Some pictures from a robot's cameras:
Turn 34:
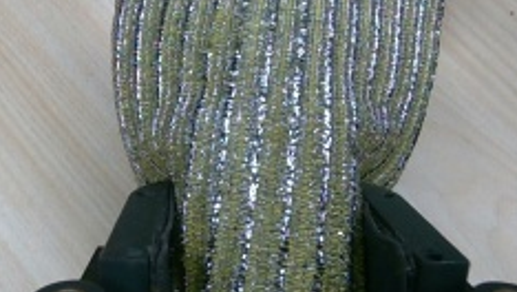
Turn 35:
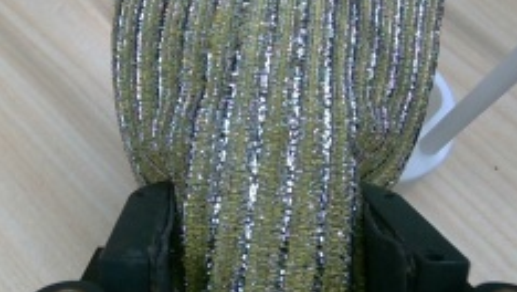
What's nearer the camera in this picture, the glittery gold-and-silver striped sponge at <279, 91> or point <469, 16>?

The glittery gold-and-silver striped sponge at <279, 91>.

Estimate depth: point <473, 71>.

~0.233 m.

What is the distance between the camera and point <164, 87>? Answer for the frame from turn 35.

~0.099 m.

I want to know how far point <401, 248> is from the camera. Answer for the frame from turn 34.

~0.076 m.

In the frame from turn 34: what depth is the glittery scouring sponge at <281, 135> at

~0.090 m.

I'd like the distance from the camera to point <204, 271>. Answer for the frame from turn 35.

~0.086 m.

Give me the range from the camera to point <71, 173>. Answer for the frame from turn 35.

~0.181 m.

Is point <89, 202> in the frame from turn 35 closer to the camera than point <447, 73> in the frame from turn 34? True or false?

True.

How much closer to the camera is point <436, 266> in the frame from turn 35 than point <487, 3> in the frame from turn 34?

0.155 m.

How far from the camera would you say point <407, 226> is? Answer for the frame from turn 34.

~0.082 m.

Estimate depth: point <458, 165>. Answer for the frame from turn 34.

~0.193 m.

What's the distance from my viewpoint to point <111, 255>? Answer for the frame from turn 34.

~0.070 m.

